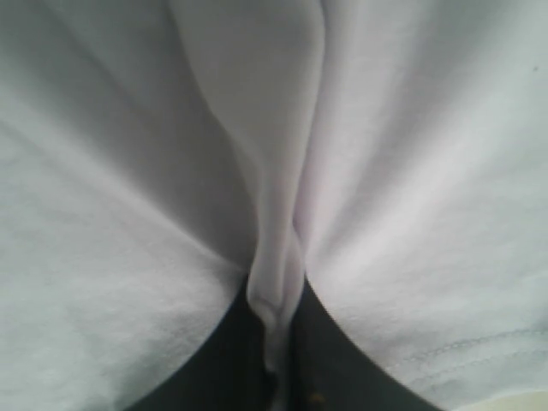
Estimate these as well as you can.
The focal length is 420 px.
- Which of pixel column 99, row 379 and pixel column 323, row 153 is at the greater distance from the camera?
(A) pixel column 99, row 379
(B) pixel column 323, row 153
- (A)
- Which of pixel column 171, row 274 and pixel column 354, row 398 is at the greater distance from the camera?
(A) pixel column 171, row 274
(B) pixel column 354, row 398
- (A)
- Which of pixel column 18, row 297 and pixel column 347, row 362 is at the greater distance from the camera?
(A) pixel column 347, row 362
(B) pixel column 18, row 297
- (B)
- How far is pixel column 306, row 104 from where the picture was taken?
(A) 0.162 m
(B) 0.065 m
(C) 0.103 m
- (C)
- Estimate, in the real 3D scene, the distance from pixel column 171, row 274 to pixel column 99, row 379.
(A) 0.048 m
(B) 0.100 m
- (A)
